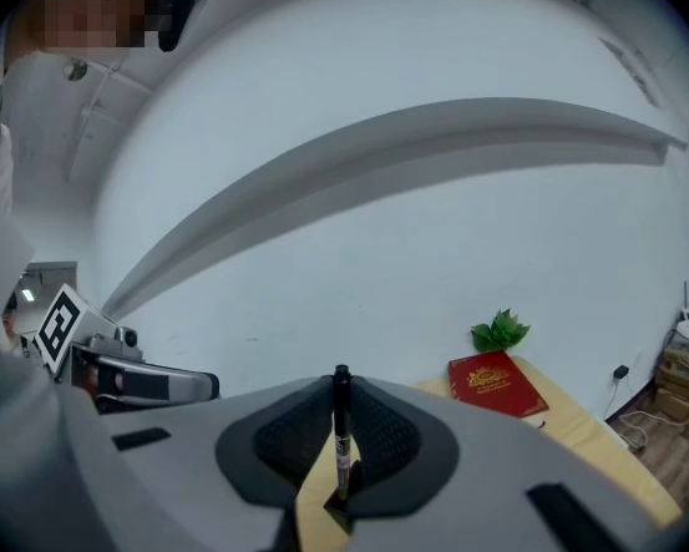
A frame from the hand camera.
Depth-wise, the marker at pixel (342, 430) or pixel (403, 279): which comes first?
The marker at pixel (342, 430)
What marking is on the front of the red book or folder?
It has an ornate gold-coloured design with lettering.
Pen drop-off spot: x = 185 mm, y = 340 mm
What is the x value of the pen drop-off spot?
185 mm
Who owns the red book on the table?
I can't tell from the photo who owns it.
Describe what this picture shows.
A wide-angle view from a gripper holding a dark pen-like object above a table with a yellow cover, with a red book and green leaves near a white wall.
